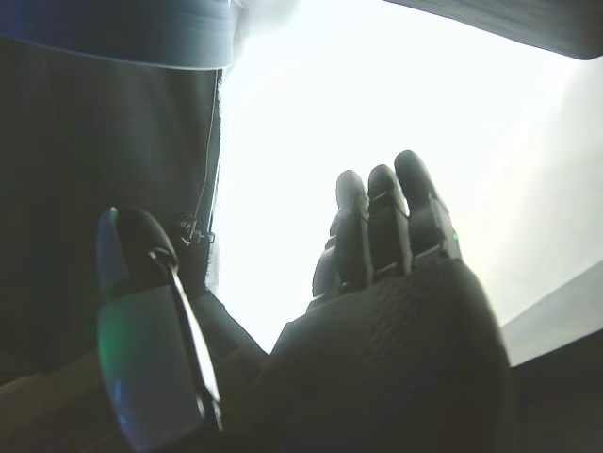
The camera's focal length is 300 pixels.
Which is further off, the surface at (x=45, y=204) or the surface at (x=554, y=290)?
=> surface at (x=45, y=204)
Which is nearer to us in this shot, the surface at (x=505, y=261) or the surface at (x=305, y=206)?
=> surface at (x=505, y=261)
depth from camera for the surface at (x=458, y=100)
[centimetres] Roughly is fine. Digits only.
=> 28
